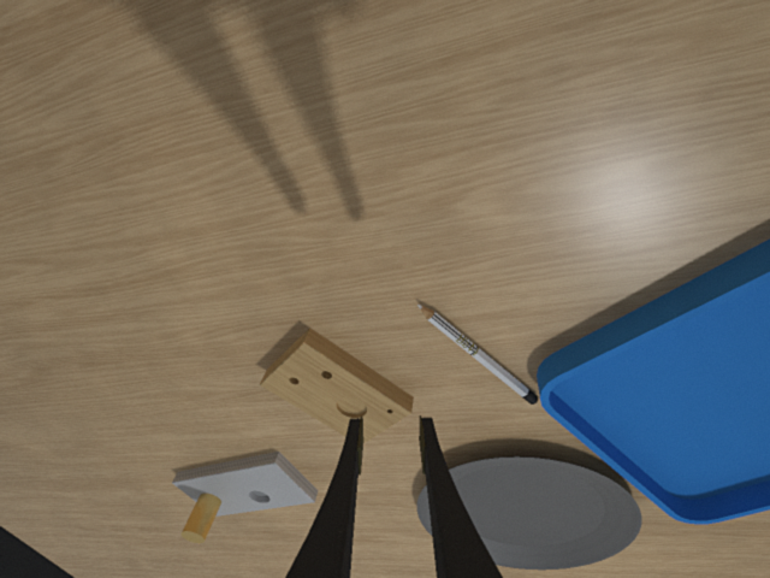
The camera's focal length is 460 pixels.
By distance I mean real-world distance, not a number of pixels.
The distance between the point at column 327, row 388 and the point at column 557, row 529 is 9.3 in.
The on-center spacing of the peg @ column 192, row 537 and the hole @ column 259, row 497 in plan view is 2.1 in.
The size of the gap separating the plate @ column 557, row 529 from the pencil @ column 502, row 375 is 1.9 in.
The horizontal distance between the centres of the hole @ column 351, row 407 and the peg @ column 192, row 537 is 8.3 in.
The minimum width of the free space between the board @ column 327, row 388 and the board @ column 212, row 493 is 3.1 in.
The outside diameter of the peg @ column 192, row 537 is 0.8 in.
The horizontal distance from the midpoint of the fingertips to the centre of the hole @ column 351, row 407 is 4.1 in.
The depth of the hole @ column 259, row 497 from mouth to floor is 0.2 in.
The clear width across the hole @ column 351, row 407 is 0.8 in.
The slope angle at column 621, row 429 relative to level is 0°.
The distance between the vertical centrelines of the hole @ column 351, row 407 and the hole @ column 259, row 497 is 6.6 in.
